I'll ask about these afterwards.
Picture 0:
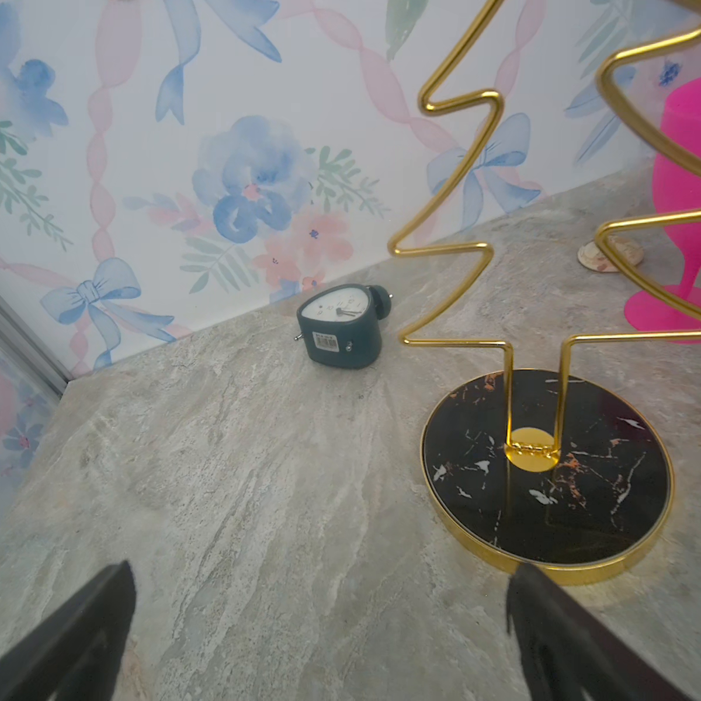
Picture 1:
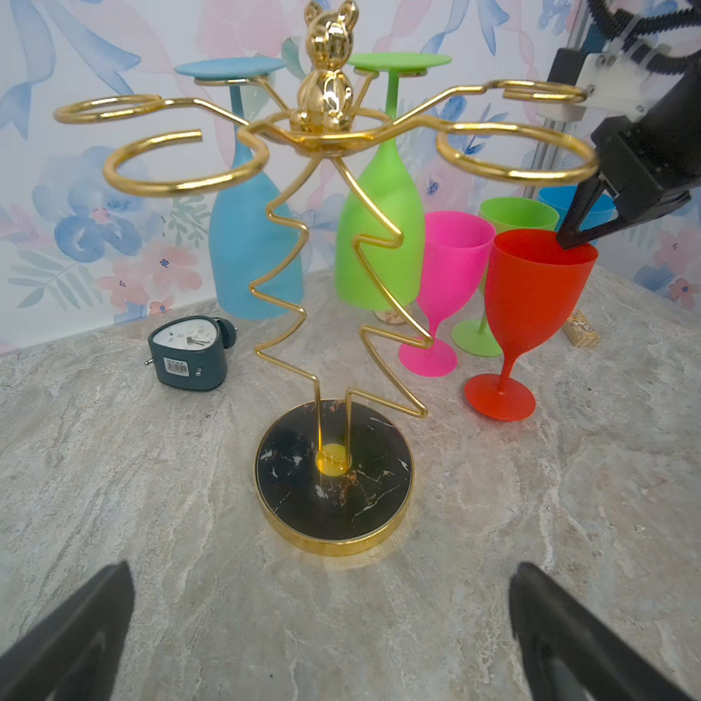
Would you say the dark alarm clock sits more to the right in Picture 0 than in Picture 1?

Yes

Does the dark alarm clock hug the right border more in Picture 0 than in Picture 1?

Yes

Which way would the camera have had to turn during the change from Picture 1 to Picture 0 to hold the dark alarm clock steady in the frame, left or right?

Right

